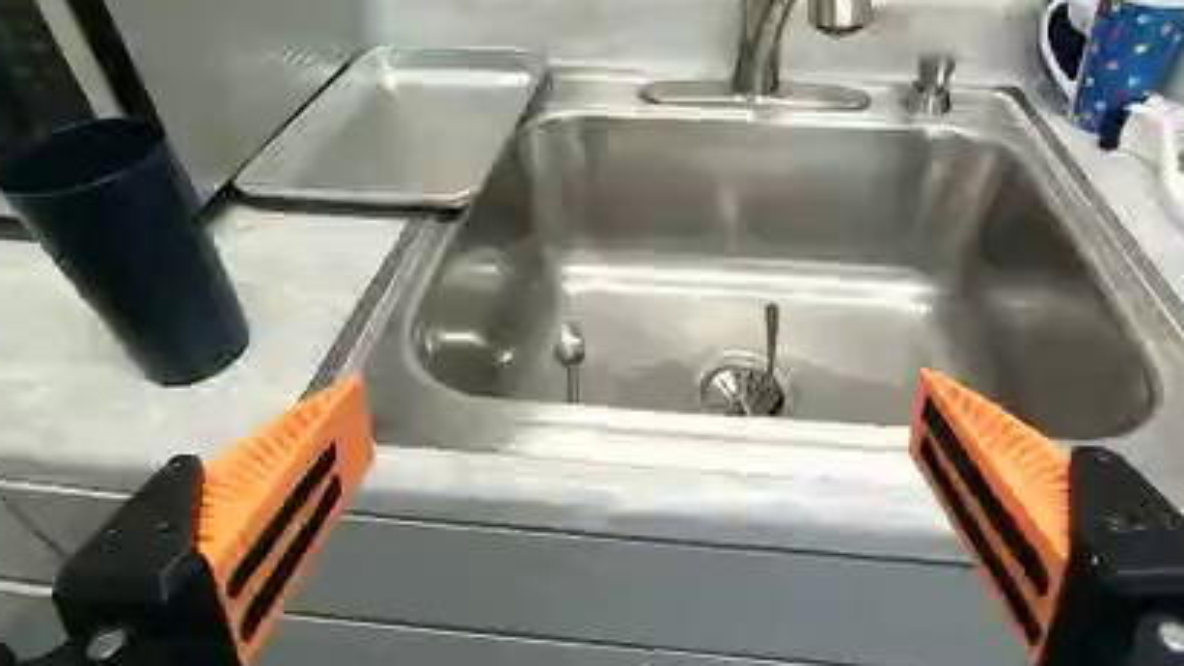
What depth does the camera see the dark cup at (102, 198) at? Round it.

0.38 m

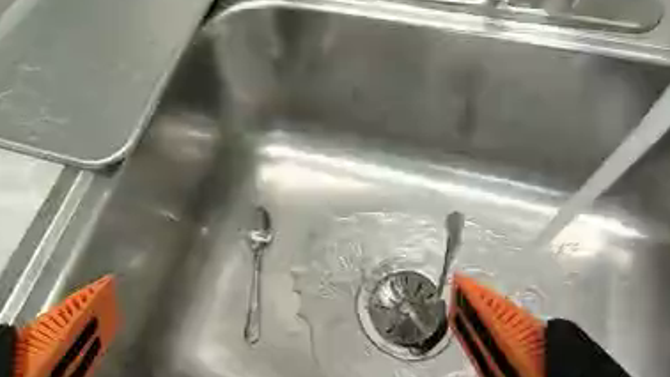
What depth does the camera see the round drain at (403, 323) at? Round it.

0.48 m

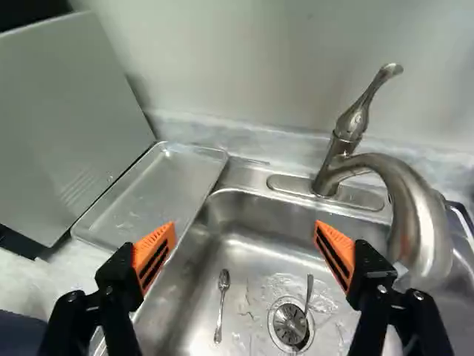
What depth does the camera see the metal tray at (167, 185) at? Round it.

0.45 m

